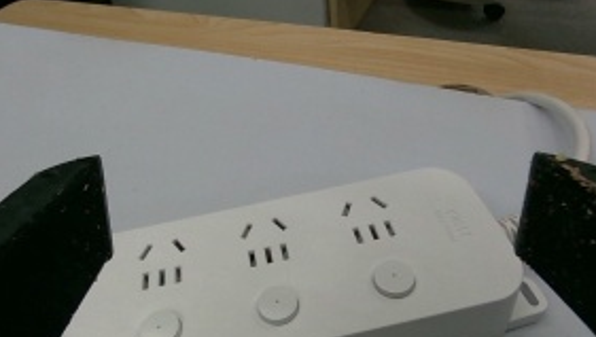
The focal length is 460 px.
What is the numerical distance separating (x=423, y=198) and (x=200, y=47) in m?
0.31

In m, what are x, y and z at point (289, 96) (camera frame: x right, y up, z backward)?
(-0.006, 0.050, -0.319)

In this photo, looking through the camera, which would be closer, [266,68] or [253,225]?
[253,225]

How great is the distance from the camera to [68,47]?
418 millimetres

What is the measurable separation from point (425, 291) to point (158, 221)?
0.14 m

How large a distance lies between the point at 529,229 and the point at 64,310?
0.09 m

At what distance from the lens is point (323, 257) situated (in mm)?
177

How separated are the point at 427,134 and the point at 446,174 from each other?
0.244 feet

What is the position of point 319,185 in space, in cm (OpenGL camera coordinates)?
(1.1, -0.9, -25.3)

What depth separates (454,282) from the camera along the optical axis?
164 millimetres

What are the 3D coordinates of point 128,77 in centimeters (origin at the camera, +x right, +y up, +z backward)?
(-13.7, 7.4, -36.5)

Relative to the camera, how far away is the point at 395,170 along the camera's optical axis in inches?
10.08

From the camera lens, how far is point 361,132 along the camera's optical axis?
0.928 feet

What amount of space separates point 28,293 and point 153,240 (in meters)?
0.13

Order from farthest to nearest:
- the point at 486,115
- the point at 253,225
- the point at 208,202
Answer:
the point at 486,115 > the point at 208,202 > the point at 253,225

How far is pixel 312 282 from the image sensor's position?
169 mm

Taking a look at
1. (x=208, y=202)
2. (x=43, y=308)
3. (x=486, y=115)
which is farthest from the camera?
(x=486, y=115)

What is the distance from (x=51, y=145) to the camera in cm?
30.6

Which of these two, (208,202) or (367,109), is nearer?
(208,202)

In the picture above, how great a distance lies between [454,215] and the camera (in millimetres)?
187

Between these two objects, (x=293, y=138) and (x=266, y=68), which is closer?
(x=293, y=138)

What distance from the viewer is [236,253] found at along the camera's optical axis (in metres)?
0.18

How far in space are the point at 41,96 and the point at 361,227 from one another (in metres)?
0.30
